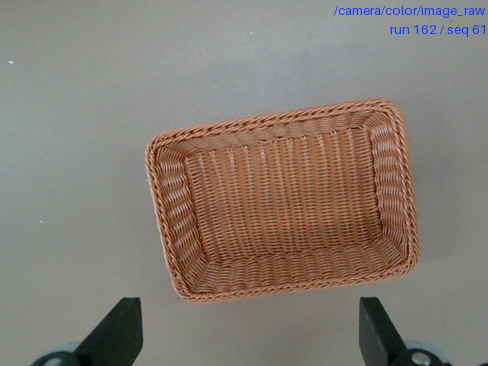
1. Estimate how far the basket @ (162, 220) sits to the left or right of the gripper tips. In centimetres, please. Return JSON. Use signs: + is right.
{"right_cm": -14}
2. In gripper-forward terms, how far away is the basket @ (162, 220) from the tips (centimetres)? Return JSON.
{"estimate_cm": 33}
